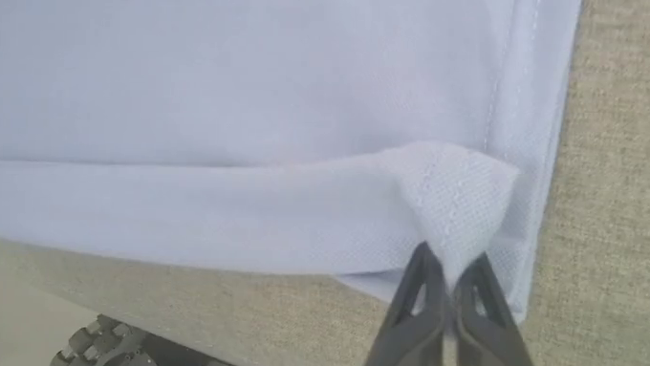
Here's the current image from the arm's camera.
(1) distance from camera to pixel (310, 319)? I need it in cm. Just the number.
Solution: 16.8
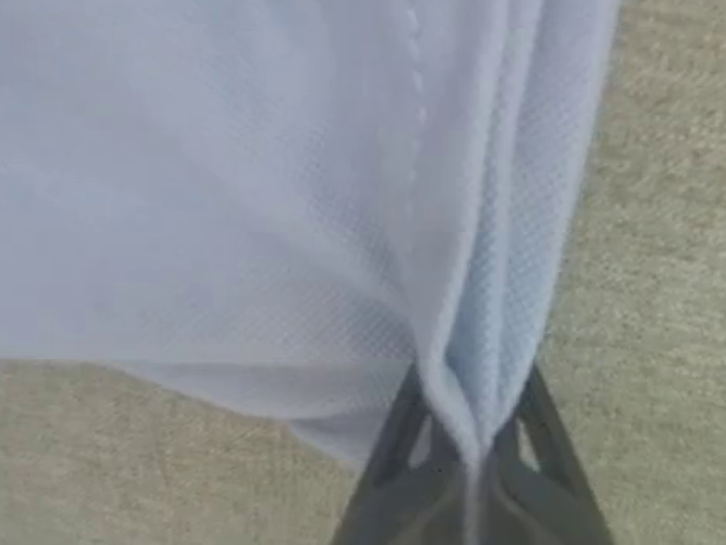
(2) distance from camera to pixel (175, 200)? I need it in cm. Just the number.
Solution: 10.9
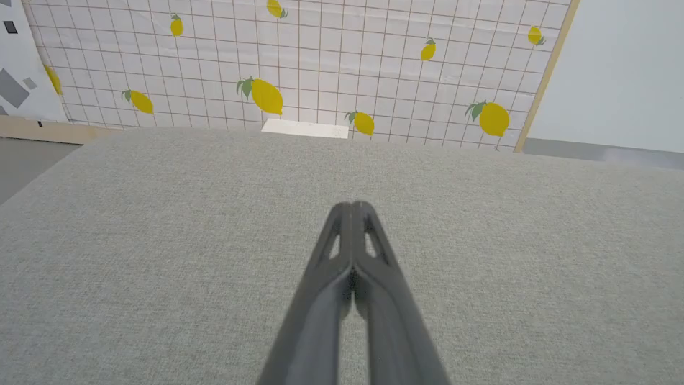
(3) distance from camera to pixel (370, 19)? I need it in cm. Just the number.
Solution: 78.9
